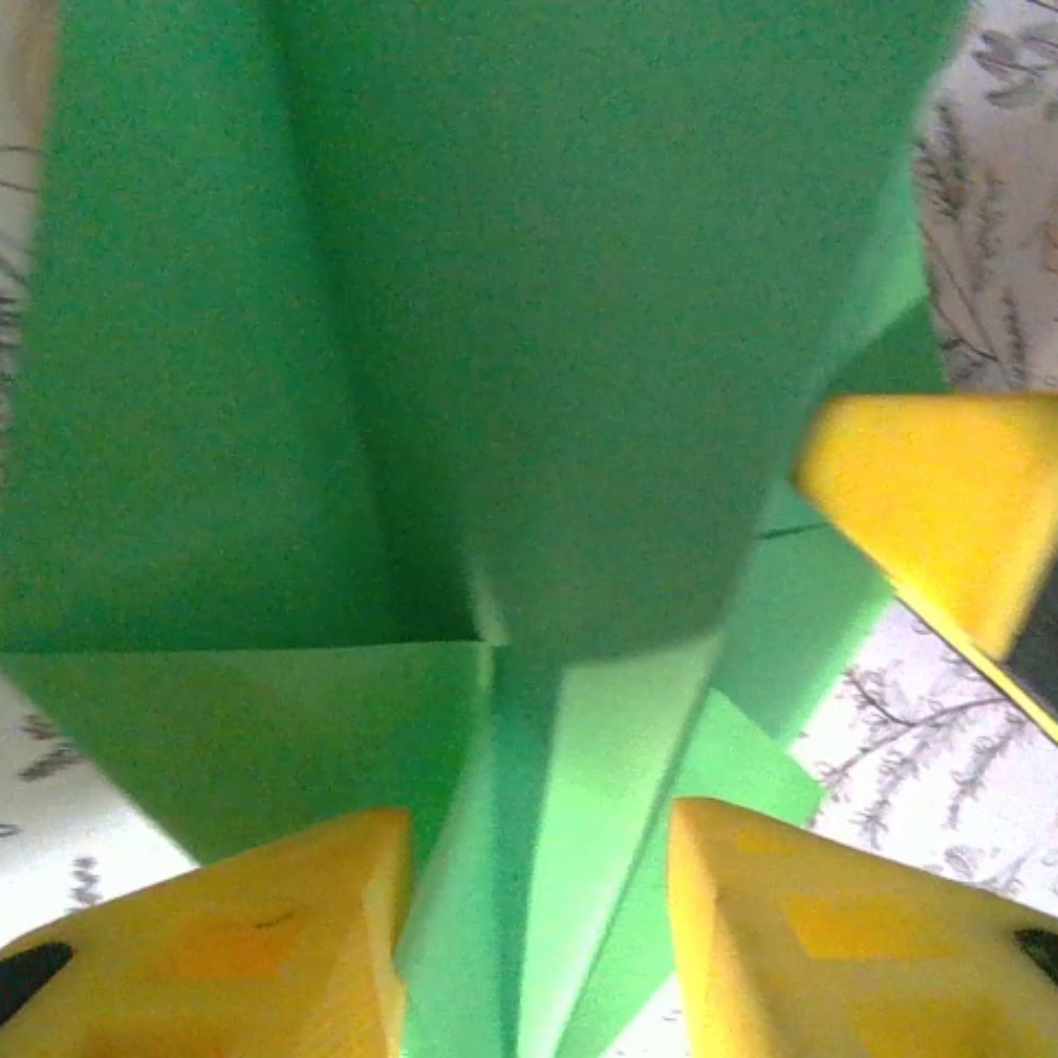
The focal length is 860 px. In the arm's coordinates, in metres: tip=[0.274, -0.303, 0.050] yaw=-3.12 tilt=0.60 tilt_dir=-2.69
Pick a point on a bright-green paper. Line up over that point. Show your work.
Bright-green paper: pixel (446, 314)
Going straight down, the gripper lands at: (457, 770)
Error right in the image ≈ -0.001 m
Error up in the image ≈ 0.057 m
Image right, in the arm's axes = (cos(yaw), sin(yaw)) = (cos(-3.12), sin(-3.12)) = (-1.000, -0.022)
Image up, in the arm's axes = (-sin(yaw), cos(yaw)) = (0.022, -1.000)
Move = error right * image right + error up * image up = -0.001 * (-1.000, -0.022) + 0.057 * (0.022, -1.000) = (0.002, -0.057) m
Goal = tip + move = (0.274, -0.303) + (0.002, -0.057) = (0.276, -0.360) m
Length of the move = sqrt(0.002^2 + (-0.057)^2) = 0.057 m
Lined up before moving (within 0.02 m)? 0.057 >= 0.02, so no
